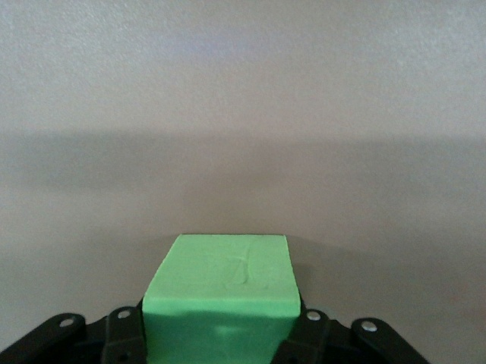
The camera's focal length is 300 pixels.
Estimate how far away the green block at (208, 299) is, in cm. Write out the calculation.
Real size: about 5.6 cm
Opposite edges: (143, 299), (299, 299)
Size in pixels = 299 - 143 = 156 px
Depth = focal length * real size / size in pixels = 300 * 5.6 / 156 = 10.8 cm
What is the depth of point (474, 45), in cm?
13.2
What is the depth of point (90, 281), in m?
0.18
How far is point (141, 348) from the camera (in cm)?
8.7
